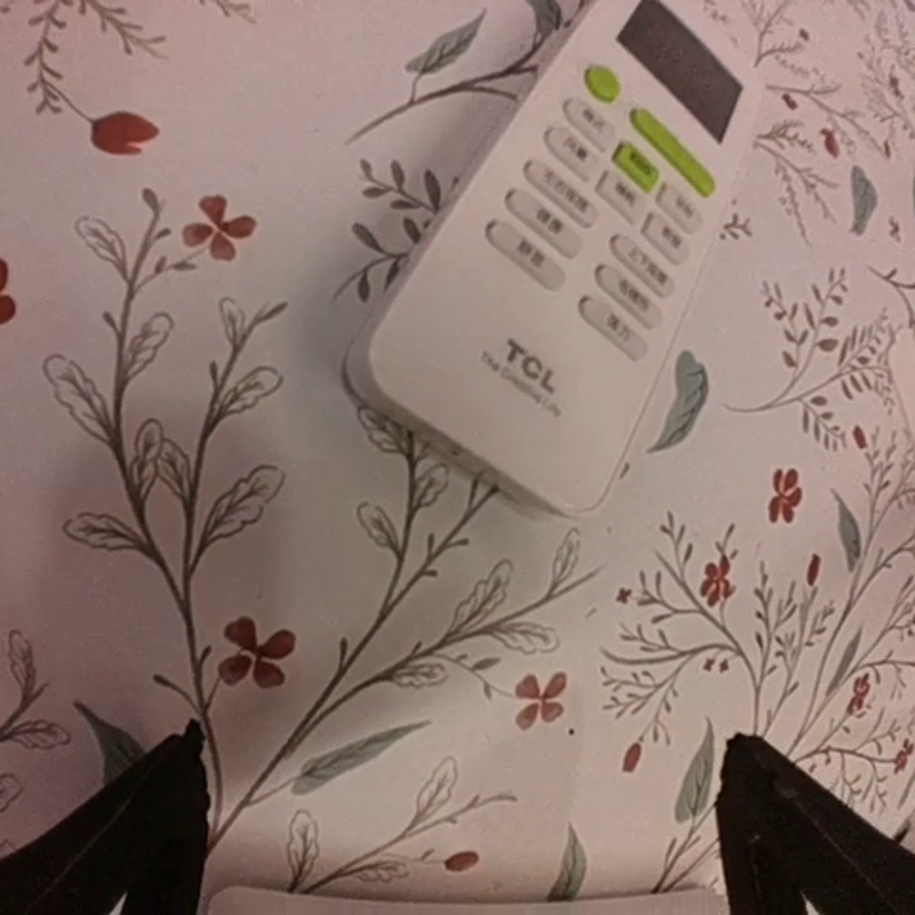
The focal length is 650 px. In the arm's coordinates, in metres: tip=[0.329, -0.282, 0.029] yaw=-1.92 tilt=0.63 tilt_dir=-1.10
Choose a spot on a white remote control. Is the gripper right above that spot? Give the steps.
White remote control: pixel (519, 342)
Where the gripper would land: (397, 714)
Offset right in the image ≈ 0.017 m
Offset up in the image ≈ 0.071 m
Image right, in the arm's axes = (cos(yaw), sin(yaw)) = (cos(-1.92), sin(-1.92)) = (-0.342, -0.940)
Image up, in the arm's axes = (-sin(yaw), cos(yaw)) = (0.940, -0.342)
Move = offset right × image right + offset up × image up = 0.017 × (-0.342, -0.940) + 0.071 × (0.940, -0.342) = (0.061, -0.040) m
Target = tip + move = (0.329, -0.282) + (0.061, -0.040) = (0.390, -0.322) m
Length of the move = √(0.061² + (-0.040)²) = 0.073 m
Lined up (within 0.02 m)? 0.073 ≥ 0.02, so no
